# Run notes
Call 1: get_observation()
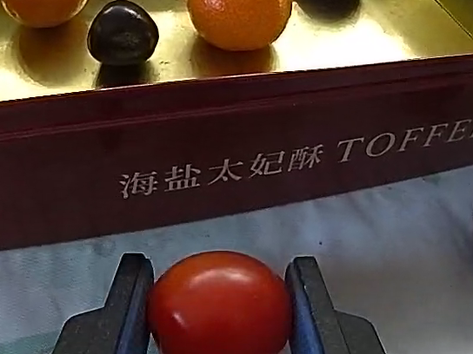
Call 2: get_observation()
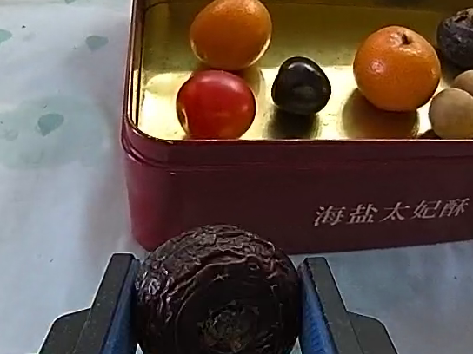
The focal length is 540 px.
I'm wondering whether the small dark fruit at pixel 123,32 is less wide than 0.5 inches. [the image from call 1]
nope
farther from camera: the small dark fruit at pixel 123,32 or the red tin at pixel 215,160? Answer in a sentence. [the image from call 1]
The small dark fruit is more distant.
